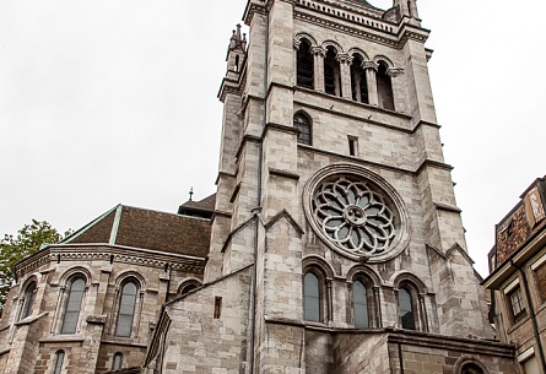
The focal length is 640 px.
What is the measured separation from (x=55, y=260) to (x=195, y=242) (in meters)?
6.52

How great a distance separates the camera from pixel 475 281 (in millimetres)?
21359

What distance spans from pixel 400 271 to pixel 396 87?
9975 mm

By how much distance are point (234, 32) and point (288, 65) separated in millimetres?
11262

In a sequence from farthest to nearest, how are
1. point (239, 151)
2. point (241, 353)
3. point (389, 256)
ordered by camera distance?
point (239, 151) > point (389, 256) > point (241, 353)

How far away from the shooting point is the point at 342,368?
691 inches

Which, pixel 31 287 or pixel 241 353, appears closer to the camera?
pixel 241 353

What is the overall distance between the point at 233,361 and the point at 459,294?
25.8 ft

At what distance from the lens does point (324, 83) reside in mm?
27651

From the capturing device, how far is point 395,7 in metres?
32.0

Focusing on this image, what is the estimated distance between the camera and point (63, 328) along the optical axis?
25.6m

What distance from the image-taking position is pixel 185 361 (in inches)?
701

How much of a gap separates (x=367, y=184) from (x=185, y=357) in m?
10.0

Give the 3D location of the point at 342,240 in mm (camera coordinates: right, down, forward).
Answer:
(2462, 1895, 22172)

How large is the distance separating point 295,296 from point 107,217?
14.6 m

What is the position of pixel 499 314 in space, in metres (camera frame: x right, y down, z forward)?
(6.47, 3.63, 17.64)

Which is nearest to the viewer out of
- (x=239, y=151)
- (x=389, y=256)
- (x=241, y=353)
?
(x=241, y=353)

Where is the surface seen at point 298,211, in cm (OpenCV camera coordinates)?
(89, 84, 2176)

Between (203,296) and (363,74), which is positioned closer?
(203,296)

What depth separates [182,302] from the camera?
18.7 metres

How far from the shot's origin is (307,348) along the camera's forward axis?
60.3 feet

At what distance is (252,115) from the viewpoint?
24796 mm

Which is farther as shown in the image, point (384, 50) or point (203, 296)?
point (384, 50)
